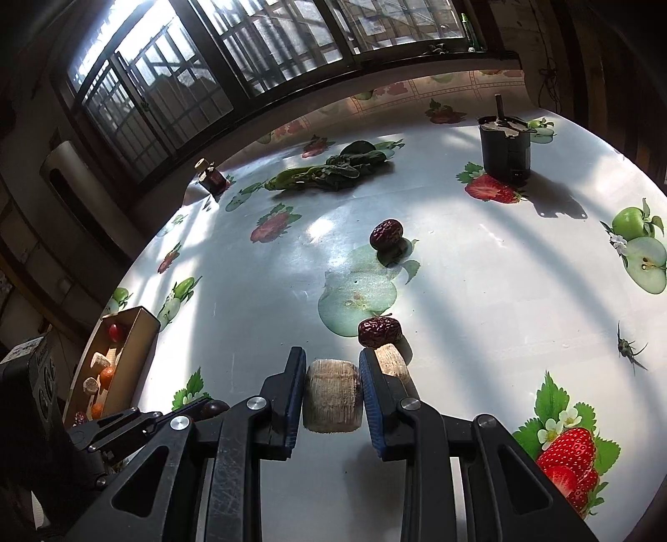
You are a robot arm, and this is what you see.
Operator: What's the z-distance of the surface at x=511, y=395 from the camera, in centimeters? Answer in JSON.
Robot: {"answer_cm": 10.2}
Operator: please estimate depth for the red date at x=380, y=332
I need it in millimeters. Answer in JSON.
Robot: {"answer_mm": 145}
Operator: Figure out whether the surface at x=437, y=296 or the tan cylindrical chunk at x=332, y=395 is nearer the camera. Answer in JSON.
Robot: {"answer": "tan cylindrical chunk at x=332, y=395"}
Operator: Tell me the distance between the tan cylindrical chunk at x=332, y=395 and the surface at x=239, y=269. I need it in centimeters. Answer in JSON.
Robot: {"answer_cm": 22.0}
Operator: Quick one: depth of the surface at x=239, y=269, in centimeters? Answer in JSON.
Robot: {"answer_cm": 28.2}
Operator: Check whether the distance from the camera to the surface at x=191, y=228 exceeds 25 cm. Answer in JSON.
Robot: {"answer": true}
